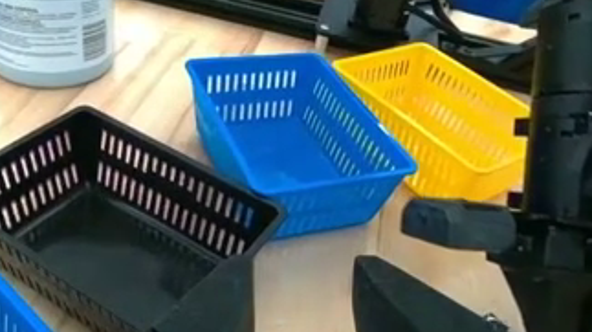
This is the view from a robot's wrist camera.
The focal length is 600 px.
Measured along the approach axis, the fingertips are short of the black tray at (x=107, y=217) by 25.4cm.
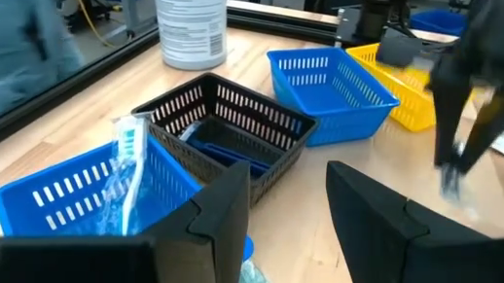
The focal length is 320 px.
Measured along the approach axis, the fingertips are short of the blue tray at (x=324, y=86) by 36.3cm.
